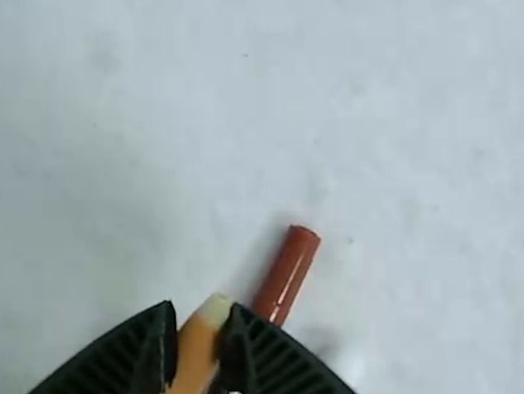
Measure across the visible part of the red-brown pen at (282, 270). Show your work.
Real size ≈ 1.1 cm
Edge pixels: (270, 265), (303, 281)
Apparent size = sqrt((303 - 270)^2 + (281 - 265)^2) = 37 px
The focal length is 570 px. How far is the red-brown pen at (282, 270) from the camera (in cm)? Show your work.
Depth = focal length * real size / apparent size = 570 * 1.1 / 37 = 16.9 cm
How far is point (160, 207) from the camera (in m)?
0.175
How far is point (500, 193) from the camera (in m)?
0.161
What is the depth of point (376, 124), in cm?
16.3
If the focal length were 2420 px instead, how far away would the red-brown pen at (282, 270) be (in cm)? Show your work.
Depth = focal length * real size / apparent size = 2420 * 1.1 / 37 = 71.9 cm
